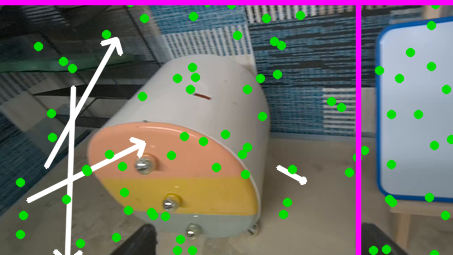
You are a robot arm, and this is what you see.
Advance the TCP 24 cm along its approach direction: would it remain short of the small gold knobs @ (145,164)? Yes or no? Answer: no
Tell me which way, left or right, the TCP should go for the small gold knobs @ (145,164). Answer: left
